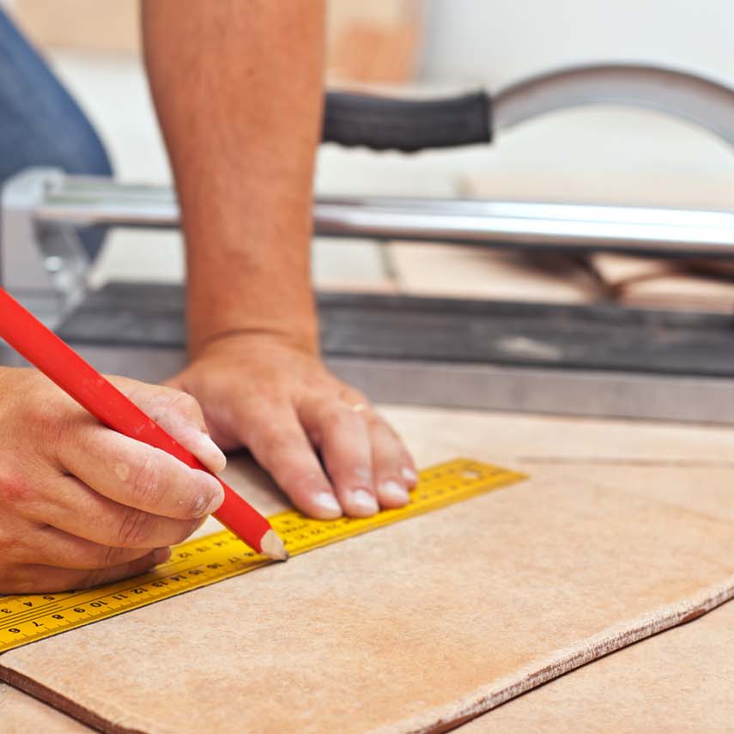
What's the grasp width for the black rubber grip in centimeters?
3.1 cm
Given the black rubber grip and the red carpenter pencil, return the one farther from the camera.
The black rubber grip
